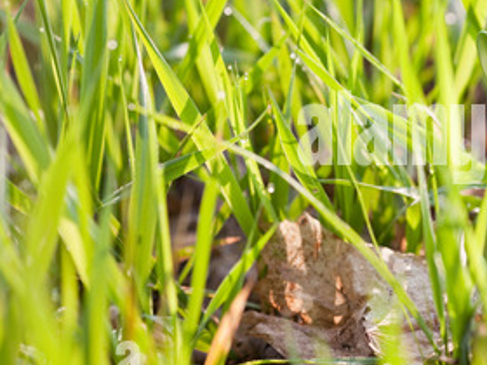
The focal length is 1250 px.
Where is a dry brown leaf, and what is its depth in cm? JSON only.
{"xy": [333, 298], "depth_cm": 52.5}
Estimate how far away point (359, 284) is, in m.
0.519
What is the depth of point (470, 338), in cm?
44.4
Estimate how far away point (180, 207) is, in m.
0.649
